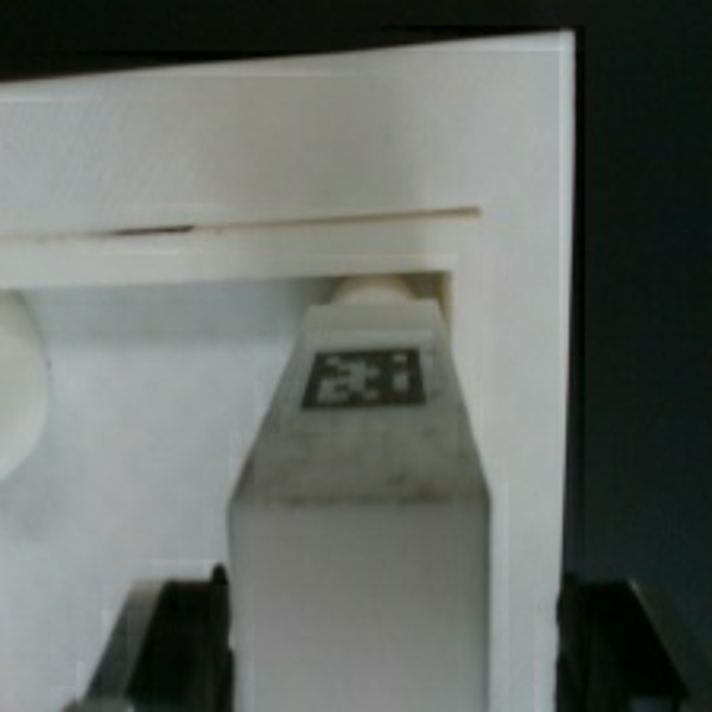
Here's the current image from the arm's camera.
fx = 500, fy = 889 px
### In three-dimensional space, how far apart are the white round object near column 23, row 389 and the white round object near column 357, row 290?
About 9.4 cm

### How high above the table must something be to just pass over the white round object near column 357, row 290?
About 2.3 cm

